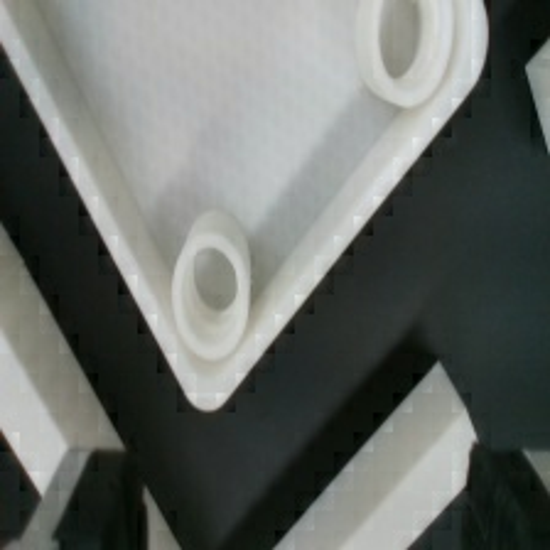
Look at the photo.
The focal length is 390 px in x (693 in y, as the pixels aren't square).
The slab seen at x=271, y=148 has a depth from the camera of 184 millimeters.
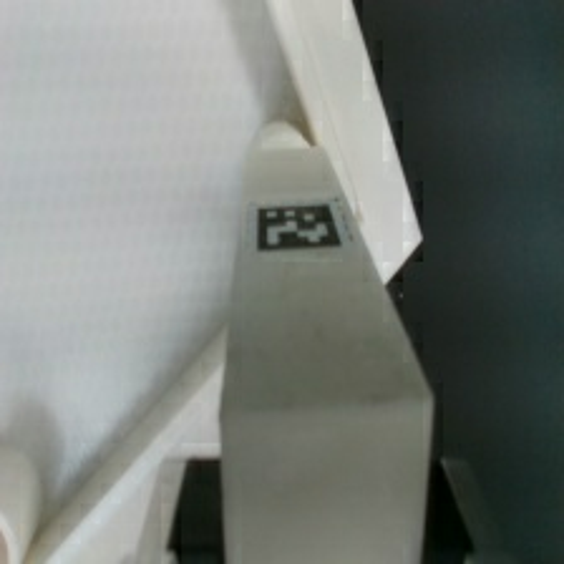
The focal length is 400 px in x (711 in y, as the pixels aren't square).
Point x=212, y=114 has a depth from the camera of 181 millimeters.
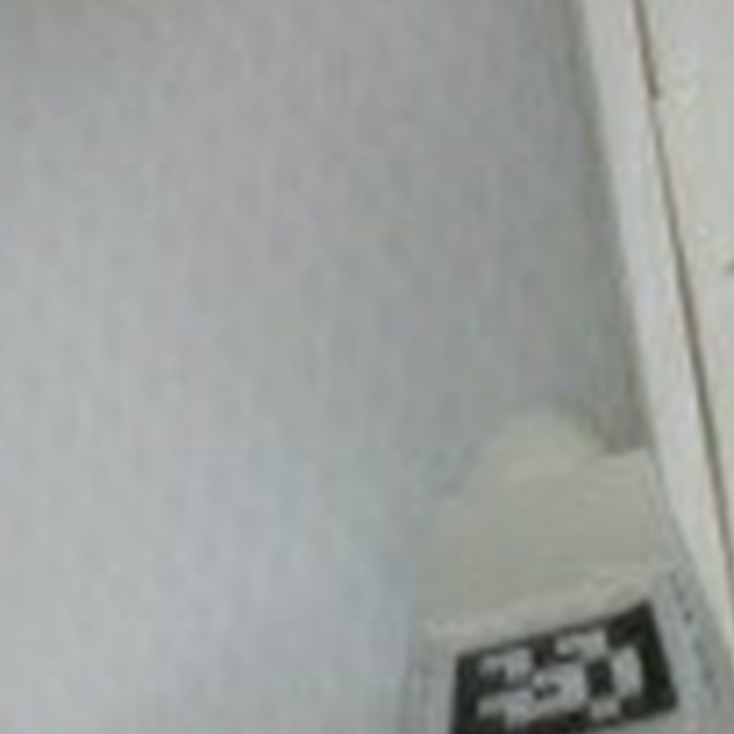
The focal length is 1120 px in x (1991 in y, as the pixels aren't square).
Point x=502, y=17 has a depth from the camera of 171 millimeters.
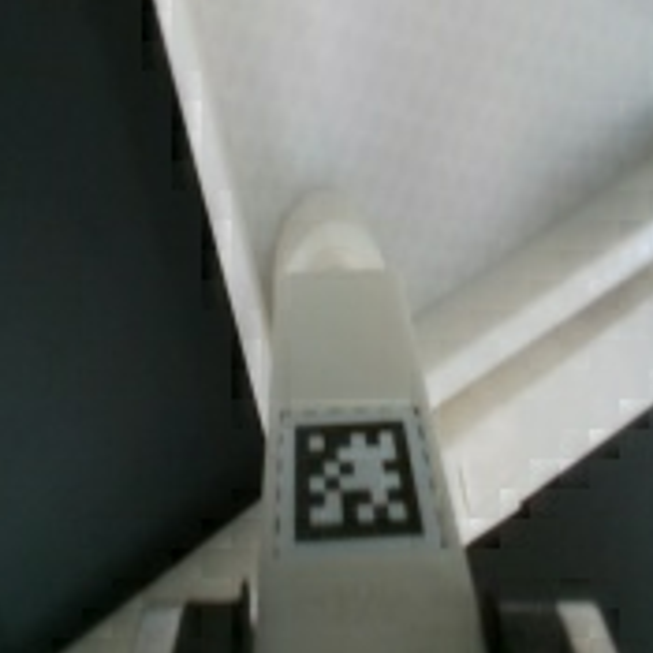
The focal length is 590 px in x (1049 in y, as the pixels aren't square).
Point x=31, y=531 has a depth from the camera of 197 millimeters.
